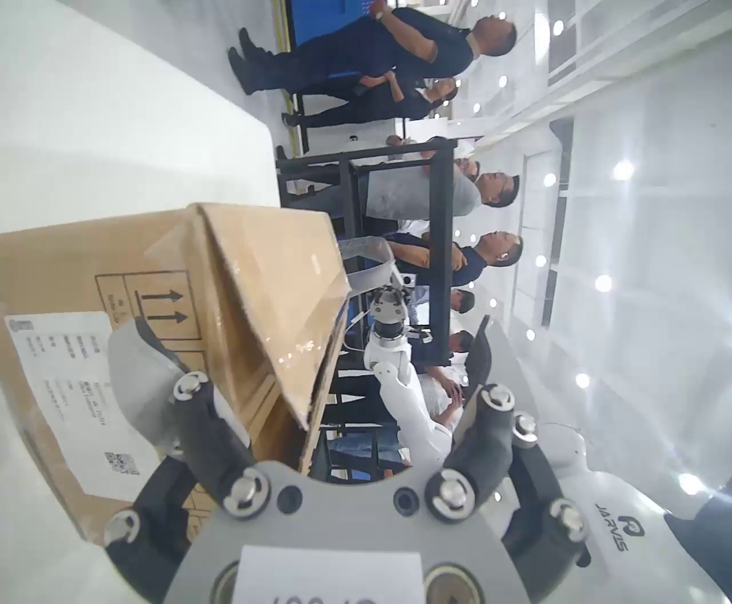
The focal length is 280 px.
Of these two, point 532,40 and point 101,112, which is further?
point 532,40

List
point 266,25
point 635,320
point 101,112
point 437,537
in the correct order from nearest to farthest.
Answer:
point 437,537 → point 101,112 → point 266,25 → point 635,320

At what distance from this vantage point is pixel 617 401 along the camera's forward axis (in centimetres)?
386.1

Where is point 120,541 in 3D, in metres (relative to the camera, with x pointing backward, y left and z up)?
(-0.060, 0.056, -0.057)

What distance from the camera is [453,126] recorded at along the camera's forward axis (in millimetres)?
5251

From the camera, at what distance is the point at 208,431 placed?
73 millimetres

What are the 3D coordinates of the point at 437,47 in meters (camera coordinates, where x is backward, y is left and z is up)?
(-1.383, -0.468, 1.388)

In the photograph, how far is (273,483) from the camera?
0.06 m

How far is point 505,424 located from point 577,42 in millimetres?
5847

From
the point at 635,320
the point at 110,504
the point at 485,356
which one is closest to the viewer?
the point at 485,356

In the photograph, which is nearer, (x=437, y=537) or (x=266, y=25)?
(x=437, y=537)

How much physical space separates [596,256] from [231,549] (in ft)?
18.48

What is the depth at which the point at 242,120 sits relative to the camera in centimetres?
46.7

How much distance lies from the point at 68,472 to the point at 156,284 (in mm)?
160

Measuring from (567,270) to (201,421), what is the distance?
5959 mm

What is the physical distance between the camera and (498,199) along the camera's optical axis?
1601 mm

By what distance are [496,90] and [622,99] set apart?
209.8 cm

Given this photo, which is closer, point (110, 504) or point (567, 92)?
point (110, 504)

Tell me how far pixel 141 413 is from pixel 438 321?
3.697ft

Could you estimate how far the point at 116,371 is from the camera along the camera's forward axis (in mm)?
82

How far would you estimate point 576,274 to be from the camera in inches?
174.78

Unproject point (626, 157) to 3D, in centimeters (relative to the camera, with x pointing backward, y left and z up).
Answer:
(-351.9, -387.9, 210.2)

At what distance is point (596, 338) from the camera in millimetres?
4170
